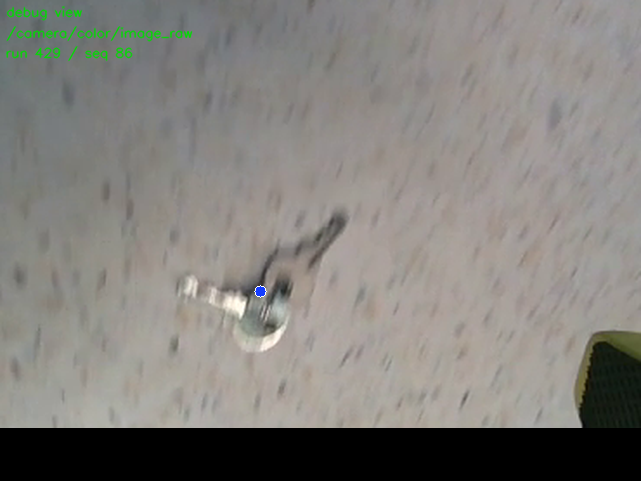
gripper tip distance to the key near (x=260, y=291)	3.1 inches
